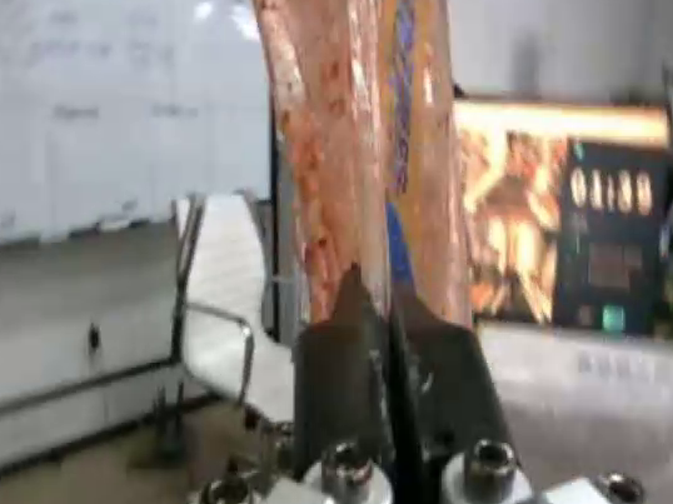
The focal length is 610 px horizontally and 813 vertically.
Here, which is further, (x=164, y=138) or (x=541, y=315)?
(x=164, y=138)

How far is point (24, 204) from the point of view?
2496 mm

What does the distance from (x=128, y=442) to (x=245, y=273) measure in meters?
0.977

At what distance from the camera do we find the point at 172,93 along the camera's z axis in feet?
9.676

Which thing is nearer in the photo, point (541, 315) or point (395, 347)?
point (395, 347)

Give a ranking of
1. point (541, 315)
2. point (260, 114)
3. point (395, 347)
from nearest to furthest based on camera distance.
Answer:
point (395, 347) → point (541, 315) → point (260, 114)

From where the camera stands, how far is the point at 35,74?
249.1 centimetres

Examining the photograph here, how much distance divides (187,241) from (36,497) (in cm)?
111.8

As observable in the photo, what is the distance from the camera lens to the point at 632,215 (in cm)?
129.1

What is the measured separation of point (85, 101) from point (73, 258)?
21.95 inches

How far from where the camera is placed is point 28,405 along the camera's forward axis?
2631mm

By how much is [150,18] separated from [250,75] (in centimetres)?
59.5

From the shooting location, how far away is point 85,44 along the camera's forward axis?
263.1 cm

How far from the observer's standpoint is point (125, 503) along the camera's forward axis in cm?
255.4

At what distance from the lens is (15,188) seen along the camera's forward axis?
2470mm

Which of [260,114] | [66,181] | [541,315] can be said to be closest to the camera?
[541,315]

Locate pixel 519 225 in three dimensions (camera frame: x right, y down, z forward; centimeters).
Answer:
(40.5, -4.3, 135.9)

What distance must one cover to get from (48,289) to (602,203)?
7.832ft

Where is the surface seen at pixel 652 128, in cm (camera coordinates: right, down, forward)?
(65.4, -19.1, 128.6)

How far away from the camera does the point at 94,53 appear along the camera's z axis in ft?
8.729

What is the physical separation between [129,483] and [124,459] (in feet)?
0.654

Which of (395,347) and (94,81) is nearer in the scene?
(395,347)

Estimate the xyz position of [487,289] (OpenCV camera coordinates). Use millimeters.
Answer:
(335, 63, 1359)
